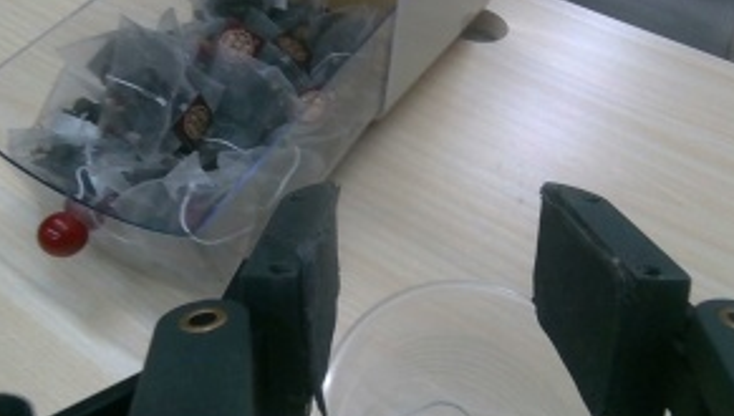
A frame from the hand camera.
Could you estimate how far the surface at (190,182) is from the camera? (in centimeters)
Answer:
20.4
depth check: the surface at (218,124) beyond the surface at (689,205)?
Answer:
no
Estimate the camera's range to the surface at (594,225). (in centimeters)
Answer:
8.3
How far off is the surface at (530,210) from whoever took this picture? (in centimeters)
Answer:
28.1
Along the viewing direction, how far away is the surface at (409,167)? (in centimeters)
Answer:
29.3
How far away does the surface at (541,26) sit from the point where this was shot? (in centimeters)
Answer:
39.6
